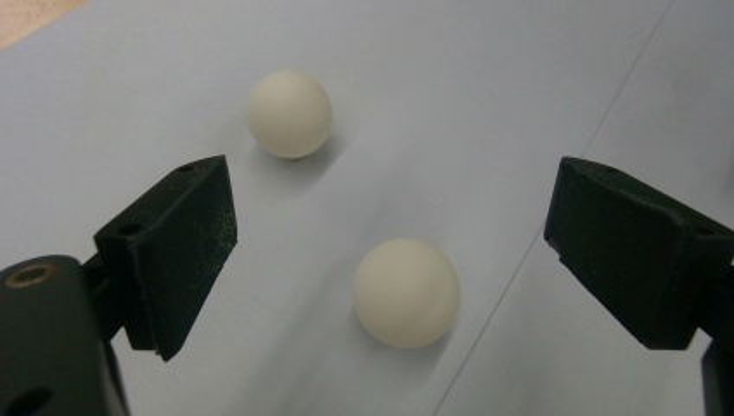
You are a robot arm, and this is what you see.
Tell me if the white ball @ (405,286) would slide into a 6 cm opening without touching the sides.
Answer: Yes.
